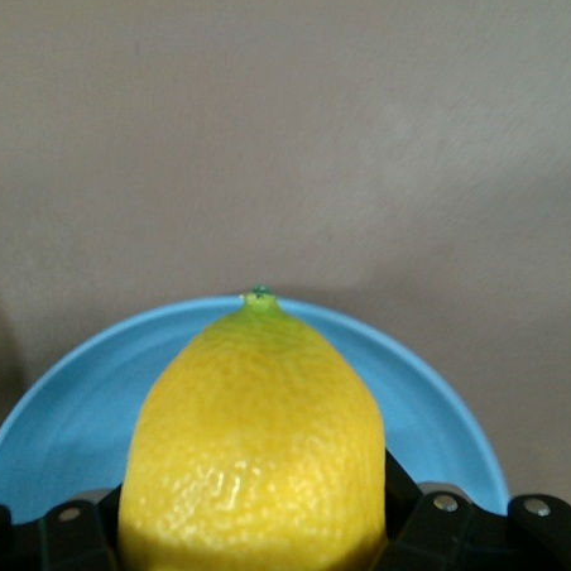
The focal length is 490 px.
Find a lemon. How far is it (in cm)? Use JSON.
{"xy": [257, 462], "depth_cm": 8.9}
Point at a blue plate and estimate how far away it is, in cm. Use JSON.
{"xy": [60, 447], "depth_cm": 17.8}
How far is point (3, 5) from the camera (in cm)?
18.5
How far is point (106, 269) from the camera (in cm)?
19.0
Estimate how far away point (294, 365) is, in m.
0.103
